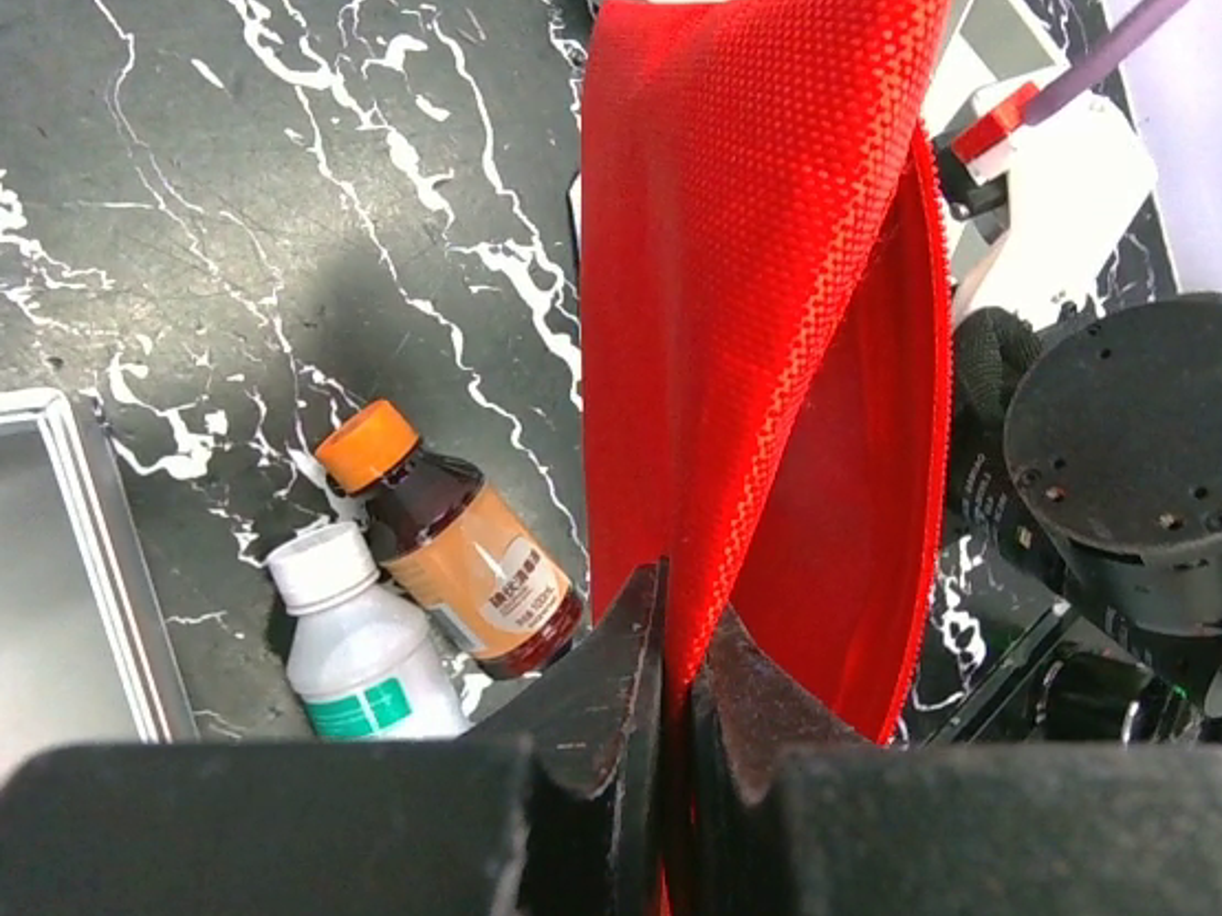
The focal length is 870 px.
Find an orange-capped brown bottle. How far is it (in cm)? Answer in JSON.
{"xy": [443, 531], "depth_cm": 27.0}
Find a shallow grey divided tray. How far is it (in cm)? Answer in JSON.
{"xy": [91, 674], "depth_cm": 25.6}
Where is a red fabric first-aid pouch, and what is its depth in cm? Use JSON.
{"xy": [765, 267], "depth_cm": 9.3}
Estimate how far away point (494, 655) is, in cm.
28.5
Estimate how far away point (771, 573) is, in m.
0.155
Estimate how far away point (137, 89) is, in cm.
25.4
